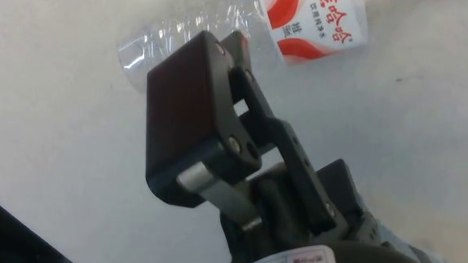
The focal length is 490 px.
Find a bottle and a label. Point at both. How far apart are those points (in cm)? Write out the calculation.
Bottle: at (297, 18), depth ≈ 28.2 cm
Label: at (315, 10), depth ≈ 27.7 cm
Difference across the image ≈ 1.0 cm
Depth difference = 28.2 - 27.7 = 0.5 cm
Total distance = √(difference across the image² + depth difference²) = √(1.0² + 0.5²) = 1.1 cm
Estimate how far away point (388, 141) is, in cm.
39.9
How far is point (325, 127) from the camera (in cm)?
40.3
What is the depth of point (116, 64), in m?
0.409
